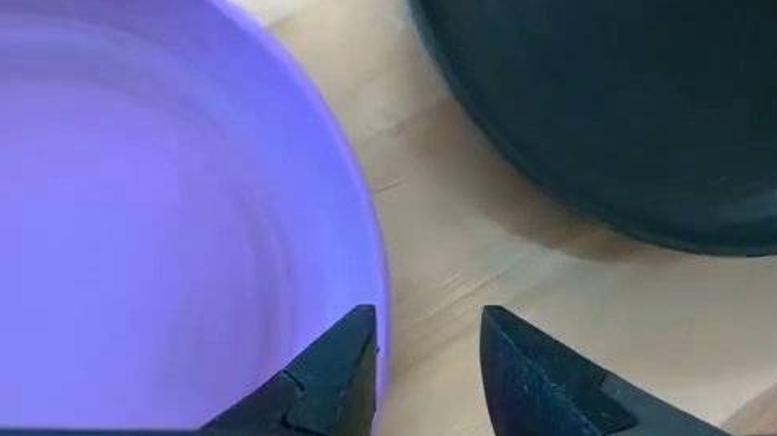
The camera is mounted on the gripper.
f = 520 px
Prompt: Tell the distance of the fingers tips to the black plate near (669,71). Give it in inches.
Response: 4.8 inches

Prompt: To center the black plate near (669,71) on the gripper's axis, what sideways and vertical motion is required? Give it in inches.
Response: right 3.1 inches, up 1.9 inches

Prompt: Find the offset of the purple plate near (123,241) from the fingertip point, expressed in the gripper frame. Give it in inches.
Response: left 3.2 inches, up 0.2 inches, forward 1.4 inches

